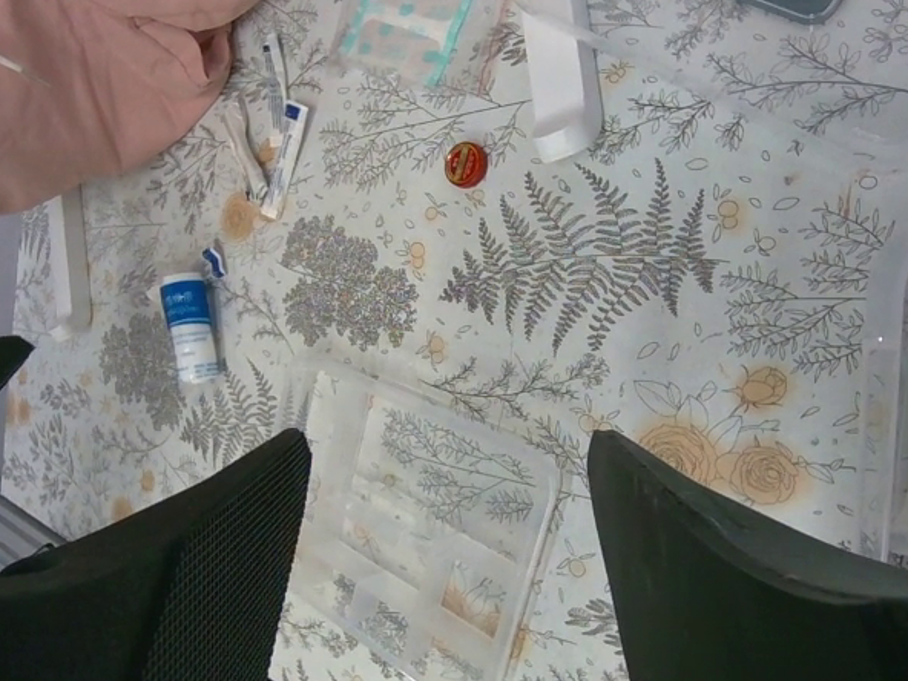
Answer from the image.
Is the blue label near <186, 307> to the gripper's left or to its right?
Left

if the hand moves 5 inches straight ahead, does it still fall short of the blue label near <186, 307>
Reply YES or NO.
YES

